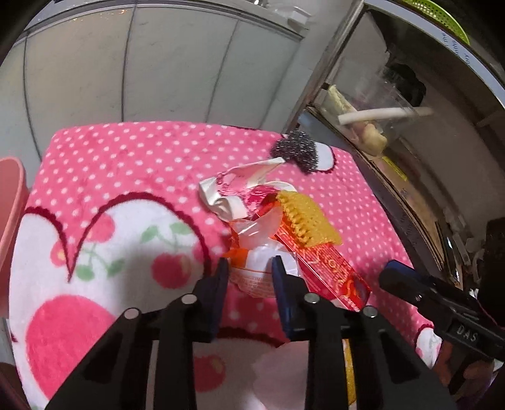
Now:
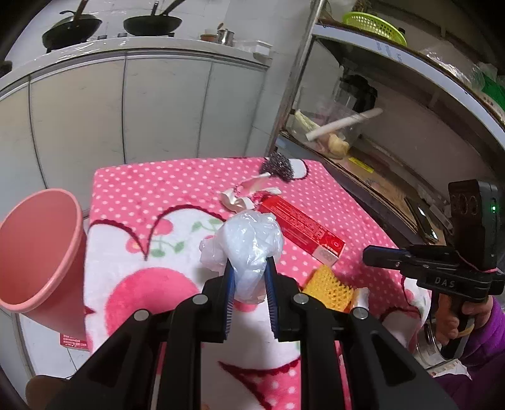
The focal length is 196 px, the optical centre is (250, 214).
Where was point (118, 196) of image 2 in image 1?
[63, 171]
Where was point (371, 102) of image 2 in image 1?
[417, 98]
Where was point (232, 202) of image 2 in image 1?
[211, 201]
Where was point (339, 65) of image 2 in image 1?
[385, 50]
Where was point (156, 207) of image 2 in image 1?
[103, 192]
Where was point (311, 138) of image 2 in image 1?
[344, 122]
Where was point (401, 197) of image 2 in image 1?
[433, 221]
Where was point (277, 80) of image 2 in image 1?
[310, 53]
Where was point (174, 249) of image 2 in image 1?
[107, 270]
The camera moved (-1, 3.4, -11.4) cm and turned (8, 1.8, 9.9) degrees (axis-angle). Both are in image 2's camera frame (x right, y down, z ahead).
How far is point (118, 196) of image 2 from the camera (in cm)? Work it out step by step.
Match in image 1: (63, 171)
Lens distortion: too large to triangulate
Depth ≈ 24.2 cm
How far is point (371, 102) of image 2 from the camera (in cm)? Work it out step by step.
Match in image 1: (417, 98)
Lens distortion: too large to triangulate
Depth ≈ 50.0 cm
